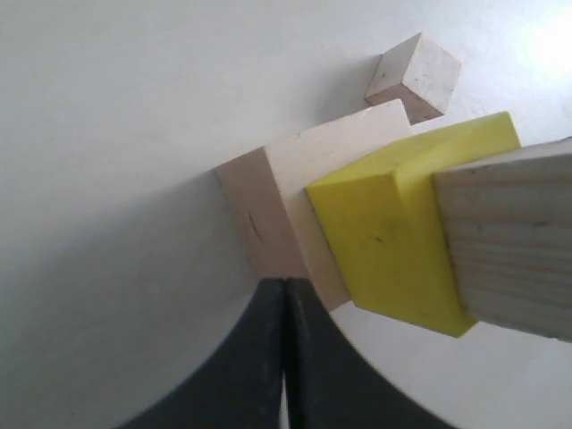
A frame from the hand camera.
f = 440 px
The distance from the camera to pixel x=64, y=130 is 0.23 metres.
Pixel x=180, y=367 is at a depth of 0.24 metres.
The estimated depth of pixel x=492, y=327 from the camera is 0.34 metres.
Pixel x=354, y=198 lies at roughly 0.16 metres from the camera.
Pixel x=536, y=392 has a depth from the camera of 0.35 metres.
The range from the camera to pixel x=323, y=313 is 0.10 metres.
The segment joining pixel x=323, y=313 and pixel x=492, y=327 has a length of 0.30 metres.
